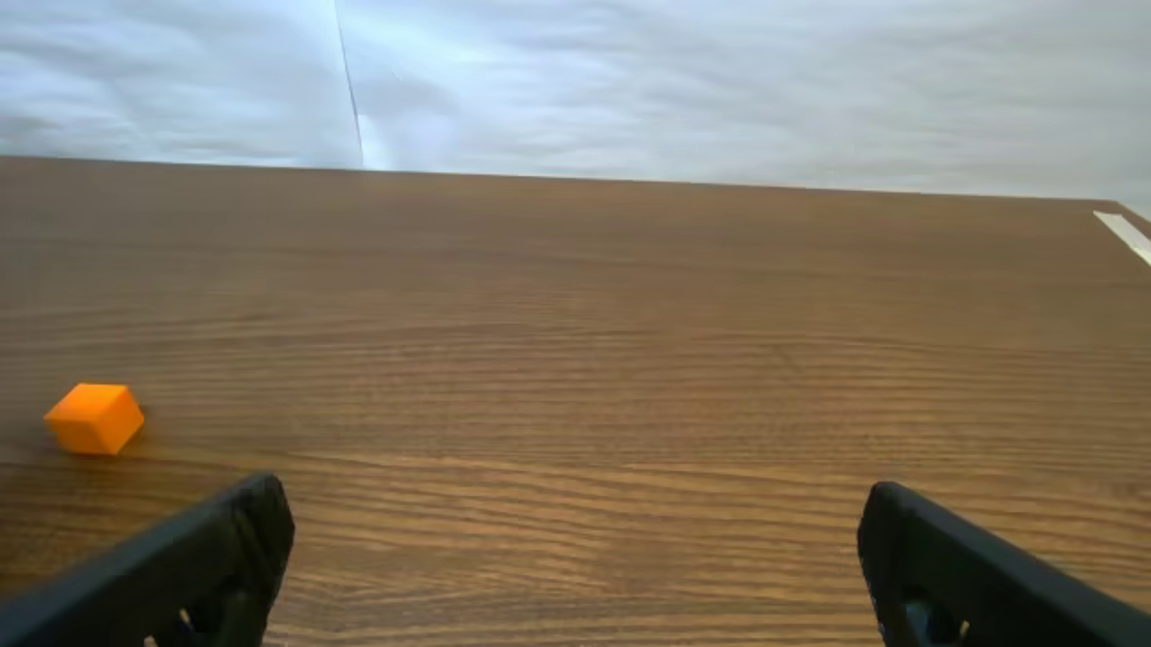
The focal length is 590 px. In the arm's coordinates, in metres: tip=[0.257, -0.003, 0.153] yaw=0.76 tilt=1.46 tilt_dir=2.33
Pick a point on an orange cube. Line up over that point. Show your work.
Orange cube: at (94, 417)
Spot straight below the gripper: below the image
Offset right in the image ≈ -0.246 m
Offset up in the image ≈ 0.151 m
Image right, in the arm's axes = (cos(yaw), sin(yaw)) = (cos(0.76), sin(0.76)) = (0.725, 0.689)
Image up, in the arm's axes = (-sin(yaw), cos(yaw)) = (-0.689, 0.725)
Move = offset right × image right + offset up × image up = -0.246 × (0.725, 0.689) + 0.151 × (-0.689, 0.725) = (-0.282, -0.060) m
Goal = tip + move = (0.257, -0.003) + (-0.282, -0.060) = (-0.025, -0.063) m
Length of the move = √((-0.282)² + (-0.060)²) = 0.288 m
Lined up already (within 0.02 m)? 0.288 ≥ 0.02, so no
